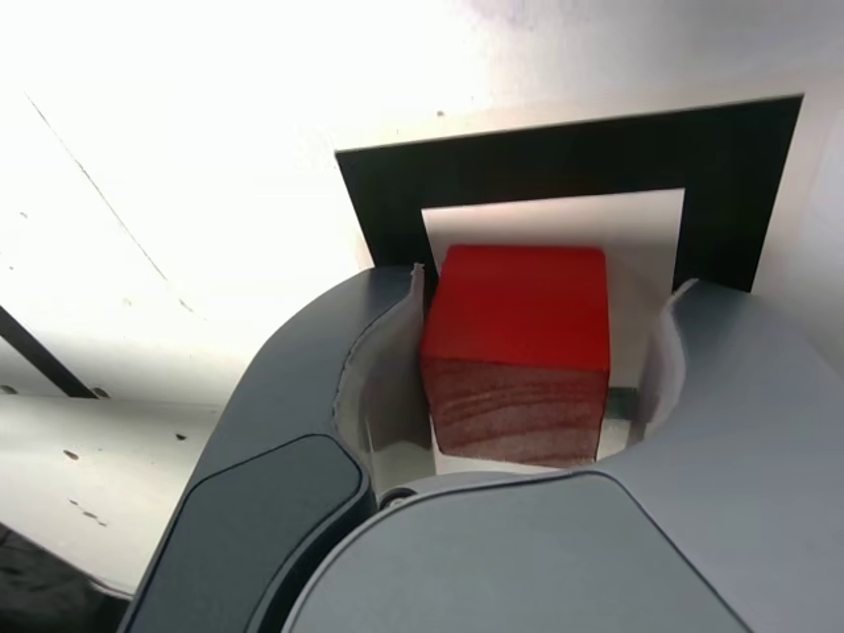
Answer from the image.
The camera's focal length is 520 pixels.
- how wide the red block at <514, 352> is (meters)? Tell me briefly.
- The red block at <514, 352> is approximately 0.038 meters in width.
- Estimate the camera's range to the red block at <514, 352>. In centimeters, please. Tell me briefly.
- Relative to the camera, the red block at <514, 352> sits at a depth of 10.7 centimeters.
